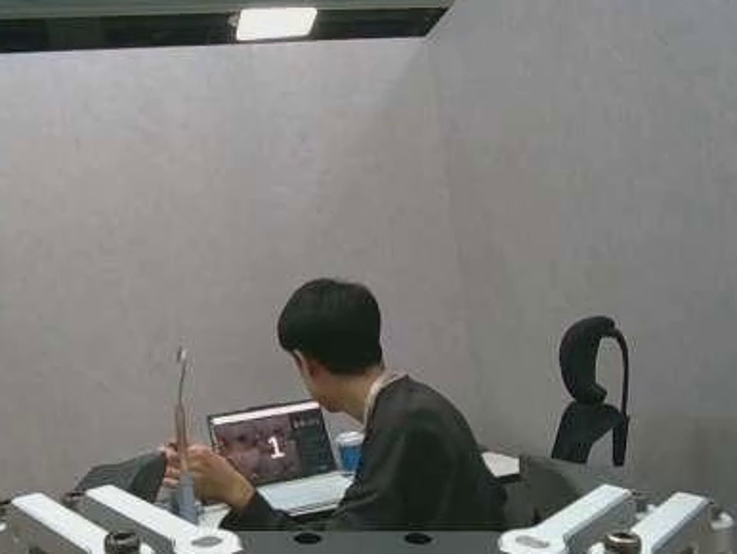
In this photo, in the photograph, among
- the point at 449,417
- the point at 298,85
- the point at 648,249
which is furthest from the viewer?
the point at 298,85

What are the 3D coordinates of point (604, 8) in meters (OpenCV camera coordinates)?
(0.512, -0.586, 1.487)

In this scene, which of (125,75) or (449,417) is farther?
(125,75)

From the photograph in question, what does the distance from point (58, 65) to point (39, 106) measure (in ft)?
0.438

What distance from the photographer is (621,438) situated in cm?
118.4

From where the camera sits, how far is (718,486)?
1.307 m

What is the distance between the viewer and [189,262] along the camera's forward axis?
75.29 inches

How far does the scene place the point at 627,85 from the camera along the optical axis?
1.448 m

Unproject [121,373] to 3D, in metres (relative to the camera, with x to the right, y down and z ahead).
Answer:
(-0.698, 0.272, 1.803)

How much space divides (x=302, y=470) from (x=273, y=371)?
331 mm

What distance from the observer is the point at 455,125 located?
83.87 inches

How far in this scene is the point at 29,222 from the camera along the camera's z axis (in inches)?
69.96

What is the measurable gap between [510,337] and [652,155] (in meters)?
0.715

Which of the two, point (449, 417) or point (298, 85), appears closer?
point (449, 417)

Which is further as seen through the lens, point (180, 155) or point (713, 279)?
point (180, 155)

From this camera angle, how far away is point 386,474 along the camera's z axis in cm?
108.1

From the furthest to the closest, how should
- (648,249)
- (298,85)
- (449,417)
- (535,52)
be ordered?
(298,85), (535,52), (648,249), (449,417)

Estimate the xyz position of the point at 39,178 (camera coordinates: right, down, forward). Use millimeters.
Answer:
(-936, -281, 1800)

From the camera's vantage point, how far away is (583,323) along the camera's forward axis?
47.22 inches

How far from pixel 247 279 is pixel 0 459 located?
836mm

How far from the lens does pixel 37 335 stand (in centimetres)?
174.4

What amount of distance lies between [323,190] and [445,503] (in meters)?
1.206

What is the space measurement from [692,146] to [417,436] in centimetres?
77.3
